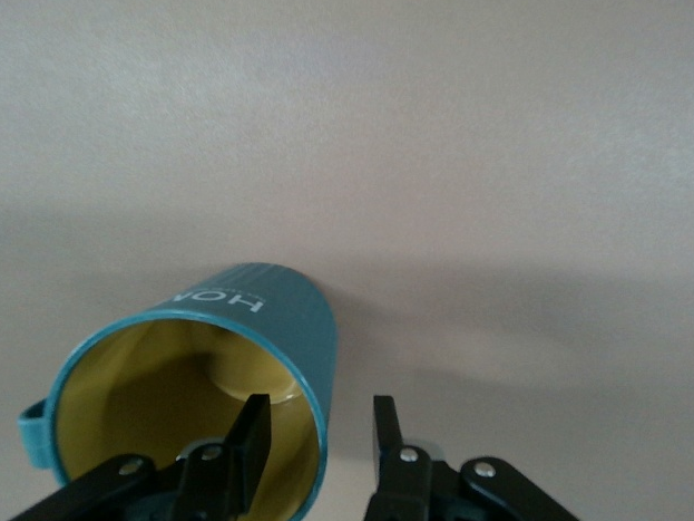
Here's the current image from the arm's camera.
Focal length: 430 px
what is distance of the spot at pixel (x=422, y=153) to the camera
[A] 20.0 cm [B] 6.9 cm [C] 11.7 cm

[A] 20.0 cm

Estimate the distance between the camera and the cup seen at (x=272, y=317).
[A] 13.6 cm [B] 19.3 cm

[A] 13.6 cm

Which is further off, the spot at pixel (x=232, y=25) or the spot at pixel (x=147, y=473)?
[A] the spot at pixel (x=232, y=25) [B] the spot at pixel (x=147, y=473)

[A] the spot at pixel (x=232, y=25)

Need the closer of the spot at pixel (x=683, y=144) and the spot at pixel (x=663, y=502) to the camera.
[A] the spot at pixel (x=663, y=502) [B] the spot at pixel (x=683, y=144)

[B] the spot at pixel (x=683, y=144)

